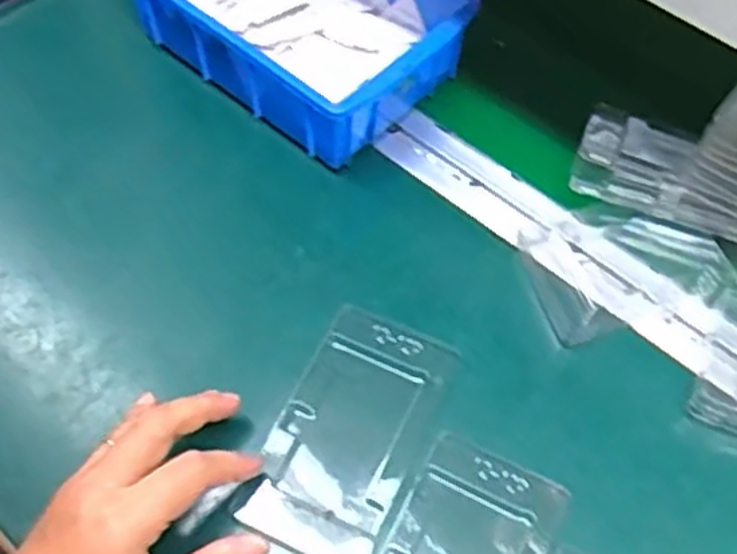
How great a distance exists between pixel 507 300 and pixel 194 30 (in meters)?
0.250

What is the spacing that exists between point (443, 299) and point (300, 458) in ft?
0.391

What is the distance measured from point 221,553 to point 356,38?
0.337 m

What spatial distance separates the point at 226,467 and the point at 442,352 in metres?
0.132

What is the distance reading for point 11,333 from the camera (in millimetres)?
497

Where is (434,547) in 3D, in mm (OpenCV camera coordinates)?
(32, 131, 432)

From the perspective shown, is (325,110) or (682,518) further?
(325,110)

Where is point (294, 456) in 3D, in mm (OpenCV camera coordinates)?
(-37, 92, 457)

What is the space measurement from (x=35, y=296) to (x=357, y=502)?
22.3 cm

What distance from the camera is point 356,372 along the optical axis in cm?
47.6

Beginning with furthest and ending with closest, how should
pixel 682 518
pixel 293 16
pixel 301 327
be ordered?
pixel 293 16 > pixel 301 327 > pixel 682 518

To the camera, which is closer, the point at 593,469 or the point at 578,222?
the point at 593,469

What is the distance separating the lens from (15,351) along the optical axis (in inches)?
19.20

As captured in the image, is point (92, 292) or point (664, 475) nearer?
point (664, 475)

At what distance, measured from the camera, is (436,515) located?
0.439m

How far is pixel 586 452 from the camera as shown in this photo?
17.98 inches

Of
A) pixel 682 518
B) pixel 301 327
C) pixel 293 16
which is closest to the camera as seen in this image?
pixel 682 518

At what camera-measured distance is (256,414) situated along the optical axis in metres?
0.469

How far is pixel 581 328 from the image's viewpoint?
1.593 feet

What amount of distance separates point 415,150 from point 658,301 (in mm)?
179

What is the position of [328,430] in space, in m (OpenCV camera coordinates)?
(-0.020, 0.079, 0.464)

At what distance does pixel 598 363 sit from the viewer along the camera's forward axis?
47.9 centimetres

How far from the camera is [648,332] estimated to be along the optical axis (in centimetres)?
48.4
